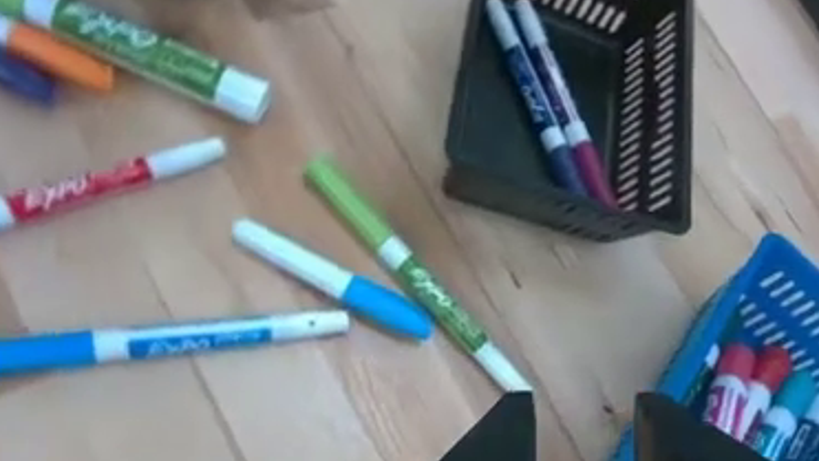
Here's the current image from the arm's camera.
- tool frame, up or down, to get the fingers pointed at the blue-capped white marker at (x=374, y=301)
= down
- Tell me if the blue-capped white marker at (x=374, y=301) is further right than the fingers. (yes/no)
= no
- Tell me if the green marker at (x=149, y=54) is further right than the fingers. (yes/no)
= no
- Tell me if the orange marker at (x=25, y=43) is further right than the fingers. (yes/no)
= no
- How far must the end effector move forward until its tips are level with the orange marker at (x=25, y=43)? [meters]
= 0.188
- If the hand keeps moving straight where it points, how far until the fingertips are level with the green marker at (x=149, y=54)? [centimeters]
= 20.0
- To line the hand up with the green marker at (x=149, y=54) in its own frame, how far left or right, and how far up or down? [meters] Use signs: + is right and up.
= -0.157, 0.046
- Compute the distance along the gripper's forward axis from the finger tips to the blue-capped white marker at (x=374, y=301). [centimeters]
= 17.6
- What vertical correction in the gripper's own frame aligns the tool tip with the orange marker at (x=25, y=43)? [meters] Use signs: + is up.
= 0.051
